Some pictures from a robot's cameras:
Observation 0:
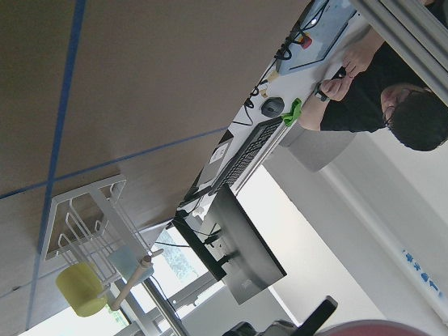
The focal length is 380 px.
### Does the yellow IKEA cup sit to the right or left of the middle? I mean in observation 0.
Left

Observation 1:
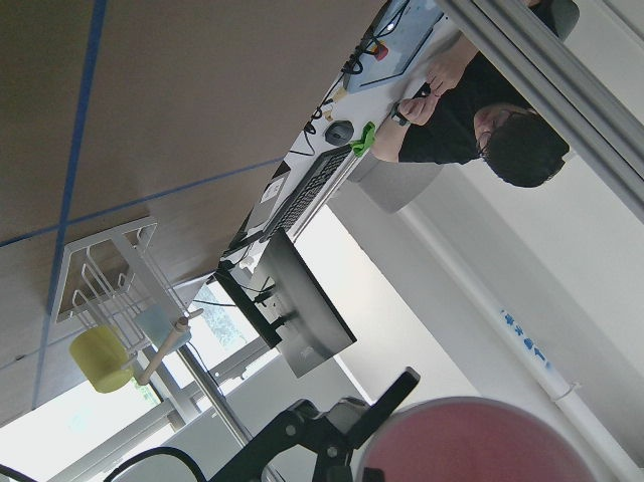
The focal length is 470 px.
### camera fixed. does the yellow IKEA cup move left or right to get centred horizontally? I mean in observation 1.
Right

